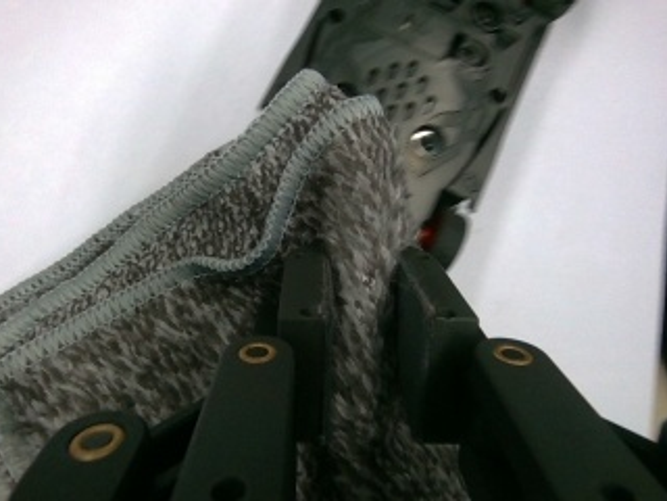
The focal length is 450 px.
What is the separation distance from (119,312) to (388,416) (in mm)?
81

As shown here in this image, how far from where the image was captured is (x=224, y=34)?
168 millimetres

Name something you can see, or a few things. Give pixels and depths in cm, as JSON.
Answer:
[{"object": "folded grey knit cloth", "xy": [167, 314], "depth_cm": 12.4}]

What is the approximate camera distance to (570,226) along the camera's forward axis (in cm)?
16.2

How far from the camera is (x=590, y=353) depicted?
15.3 cm

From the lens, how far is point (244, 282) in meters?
0.12

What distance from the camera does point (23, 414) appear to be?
0.12 m

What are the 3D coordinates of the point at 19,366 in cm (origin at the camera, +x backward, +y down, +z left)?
(-12.1, 3.2, 8.6)

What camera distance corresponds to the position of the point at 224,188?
0.13m

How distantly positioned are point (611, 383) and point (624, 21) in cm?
14.0

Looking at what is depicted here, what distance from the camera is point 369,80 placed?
0.364 ft

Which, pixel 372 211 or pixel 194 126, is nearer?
pixel 372 211

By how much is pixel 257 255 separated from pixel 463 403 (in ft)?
0.20

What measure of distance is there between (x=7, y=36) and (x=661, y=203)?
0.25 metres

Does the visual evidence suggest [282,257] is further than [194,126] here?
No

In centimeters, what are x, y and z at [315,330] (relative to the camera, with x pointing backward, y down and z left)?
(-7.7, 1.4, 0.3)

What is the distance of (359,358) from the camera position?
0.09 meters

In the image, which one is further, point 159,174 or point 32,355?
point 159,174
